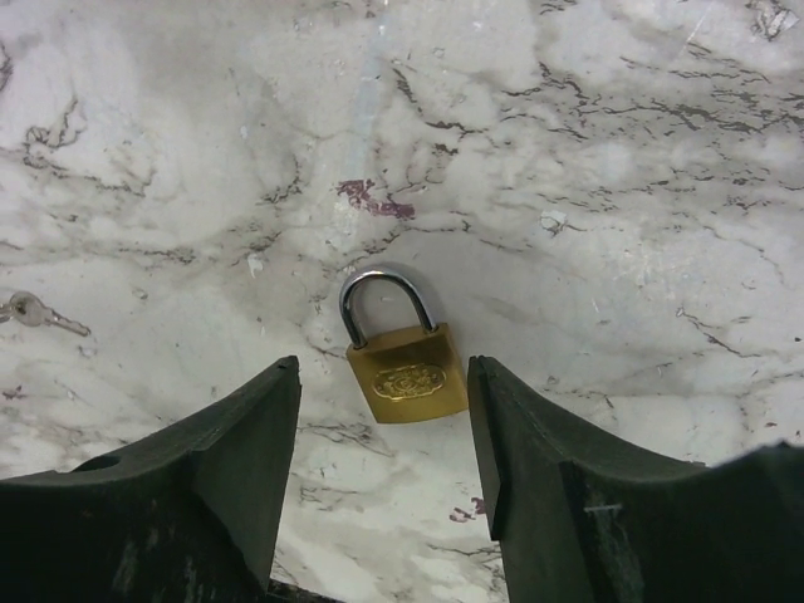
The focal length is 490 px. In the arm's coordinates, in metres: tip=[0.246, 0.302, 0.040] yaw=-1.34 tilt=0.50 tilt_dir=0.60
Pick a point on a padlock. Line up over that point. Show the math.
Padlock: pixel (408, 369)
Where the gripper would land: (400, 340)
Offset right in the picture ≈ 0.004 m
Offset up in the picture ≈ -0.010 m
Picture right, in the arm's axes = (cos(yaw), sin(yaw)) = (cos(-1.34), sin(-1.34)) = (0.229, -0.973)
Picture up, in the arm's axes = (-sin(yaw), cos(yaw)) = (0.973, 0.229)
Move = offset right · picture right + offset up · picture up = 0.004 · (0.229, -0.973) + (-0.010) · (0.973, 0.229) = (-0.009, -0.006) m
Goal = tip + move = (0.246, 0.302) + (-0.009, -0.006) = (0.237, 0.296) m
Distance to move = √((-0.009)² + (-0.006)²) = 0.011 m
Lined up already (within 0.02 m)? 0.011 < 0.02, so yes
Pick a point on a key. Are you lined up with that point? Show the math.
Key: pixel (29, 310)
Where the gripper would land: (400, 340)
Offset right in the picture ≈ -0.161 m
Offset up in the picture ≈ -0.003 m
Picture right, in the arm's axes = (cos(yaw), sin(yaw)) = (cos(-1.34), sin(-1.34)) = (0.229, -0.973)
Picture up, in the arm's axes = (-sin(yaw), cos(yaw)) = (0.973, 0.229)
Move = offset right · picture right + offset up · picture up = -0.161 · (0.229, -0.973) + (-0.003) · (0.973, 0.229) = (-0.040, 0.156) m
Goal = tip + move = (0.246, 0.302) + (-0.040, 0.156) = (0.206, 0.458) m
Distance to move = √((-0.040)² + 0.156²) = 0.161 m
Lined up (within 0.02 m)? 0.161 ≥ 0.02, so no
